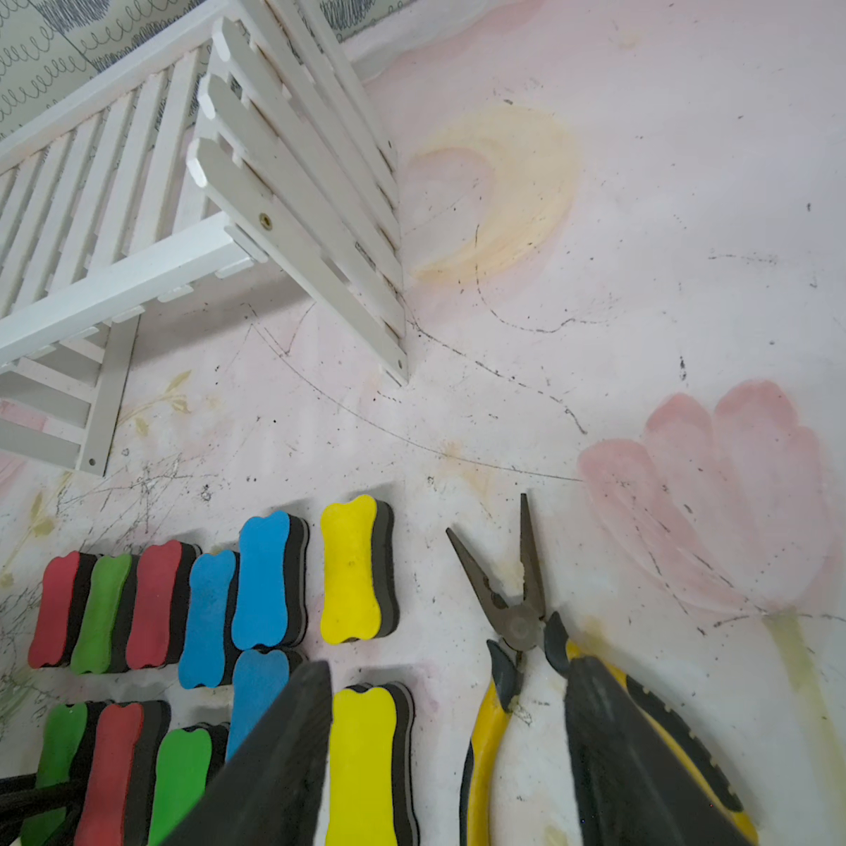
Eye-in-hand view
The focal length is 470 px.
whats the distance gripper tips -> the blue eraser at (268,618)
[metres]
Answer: 0.207
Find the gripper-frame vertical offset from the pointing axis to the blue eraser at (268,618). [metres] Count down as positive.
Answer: 0.129
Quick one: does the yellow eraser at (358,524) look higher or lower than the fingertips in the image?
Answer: higher
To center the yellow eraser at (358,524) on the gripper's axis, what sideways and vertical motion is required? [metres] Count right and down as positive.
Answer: [-0.049, 0.082]
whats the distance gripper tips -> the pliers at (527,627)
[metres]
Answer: 0.137
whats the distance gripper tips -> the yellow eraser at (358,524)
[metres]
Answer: 0.176
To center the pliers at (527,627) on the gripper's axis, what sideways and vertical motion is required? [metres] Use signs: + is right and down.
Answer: [0.038, 0.093]
